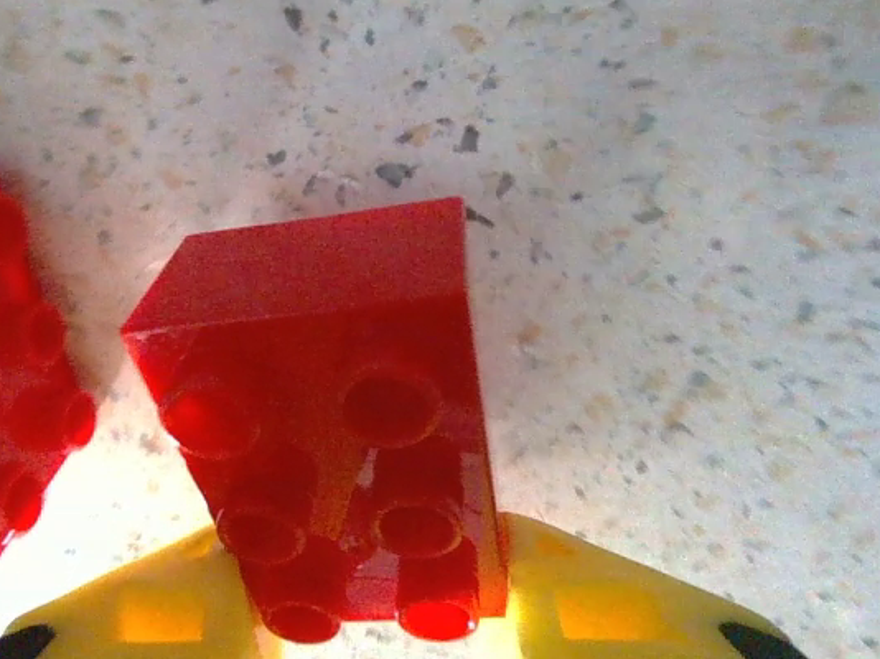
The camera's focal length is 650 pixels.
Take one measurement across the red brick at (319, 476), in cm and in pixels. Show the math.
Physical size ≈ 5.2 cm
Edges: (287, 223), (339, 626)
Size in pixels = √((339 - 287)² + (626 - 223)²) = 406 px
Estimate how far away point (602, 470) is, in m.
0.103
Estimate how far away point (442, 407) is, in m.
0.064
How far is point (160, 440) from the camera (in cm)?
11.0
